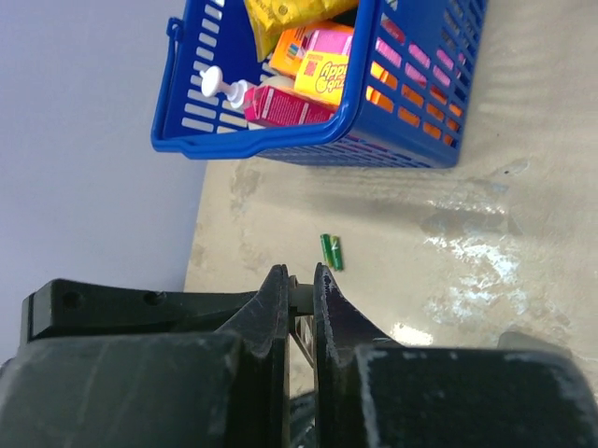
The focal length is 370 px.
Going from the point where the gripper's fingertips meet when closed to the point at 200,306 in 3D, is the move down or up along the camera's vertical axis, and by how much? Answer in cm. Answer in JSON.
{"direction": "down", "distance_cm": 1.8}

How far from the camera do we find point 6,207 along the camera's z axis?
0.55 meters

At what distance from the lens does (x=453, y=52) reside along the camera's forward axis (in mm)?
315

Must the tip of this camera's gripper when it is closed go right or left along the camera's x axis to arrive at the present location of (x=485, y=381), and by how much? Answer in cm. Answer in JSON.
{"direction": "right", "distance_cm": 1.7}

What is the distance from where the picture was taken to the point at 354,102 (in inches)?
7.94

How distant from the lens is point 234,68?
1.451 feet

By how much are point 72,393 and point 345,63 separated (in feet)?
1.03

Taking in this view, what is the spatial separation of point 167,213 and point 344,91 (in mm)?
598

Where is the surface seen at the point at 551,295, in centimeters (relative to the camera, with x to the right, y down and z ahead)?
(20.0, 5.4, 29.6)

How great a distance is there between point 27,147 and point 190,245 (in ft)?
1.05

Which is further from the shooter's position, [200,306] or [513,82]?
[513,82]

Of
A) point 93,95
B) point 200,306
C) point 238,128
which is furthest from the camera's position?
point 93,95

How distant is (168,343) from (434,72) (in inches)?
12.54

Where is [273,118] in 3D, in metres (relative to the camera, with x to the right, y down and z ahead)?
(-0.031, -0.104, 0.342)

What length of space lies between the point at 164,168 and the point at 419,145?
550 millimetres

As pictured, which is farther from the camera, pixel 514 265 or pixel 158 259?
pixel 158 259

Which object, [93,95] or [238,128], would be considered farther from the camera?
[93,95]

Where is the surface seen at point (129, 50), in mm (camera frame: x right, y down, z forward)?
(-311, -315, 640)

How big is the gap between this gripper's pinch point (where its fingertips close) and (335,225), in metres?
0.33

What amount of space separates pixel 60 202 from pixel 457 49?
24.26 inches

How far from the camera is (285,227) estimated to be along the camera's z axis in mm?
539

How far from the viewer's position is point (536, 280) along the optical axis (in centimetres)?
30.5

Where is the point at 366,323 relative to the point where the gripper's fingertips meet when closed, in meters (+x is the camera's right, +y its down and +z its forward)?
(0.016, 0.005, -0.061)

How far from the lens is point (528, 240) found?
31.3 cm

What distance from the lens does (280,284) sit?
0.12 meters

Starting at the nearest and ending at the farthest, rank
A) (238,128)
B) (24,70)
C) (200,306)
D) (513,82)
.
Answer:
(200,306)
(513,82)
(238,128)
(24,70)

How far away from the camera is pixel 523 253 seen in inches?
12.38
